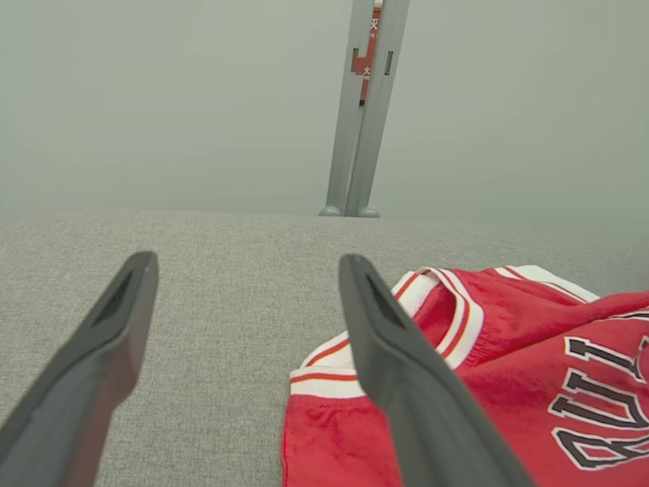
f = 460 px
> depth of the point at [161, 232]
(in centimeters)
~40.6 cm
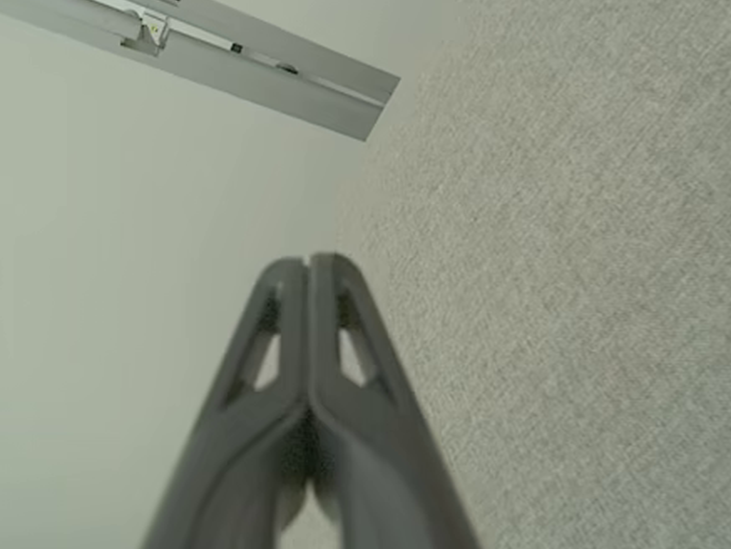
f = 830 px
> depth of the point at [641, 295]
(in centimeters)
~22.6 cm
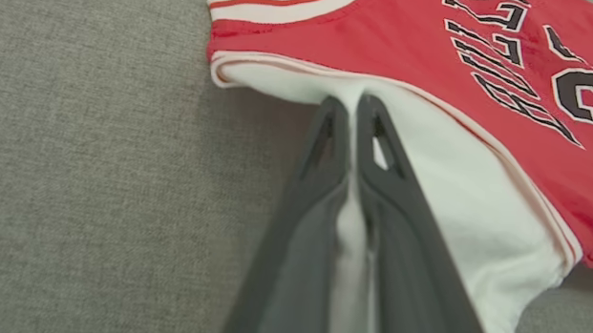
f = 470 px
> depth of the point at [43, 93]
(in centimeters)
~17.6 cm
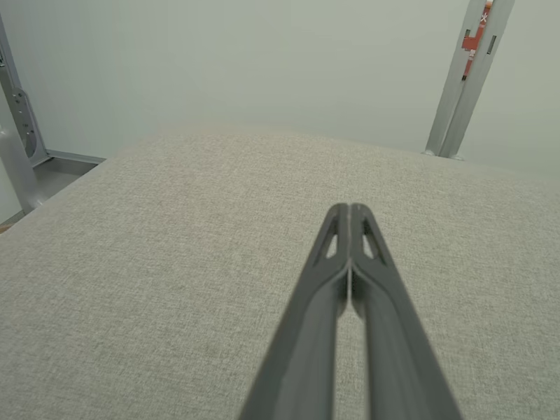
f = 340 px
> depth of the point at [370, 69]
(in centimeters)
~68.0 cm
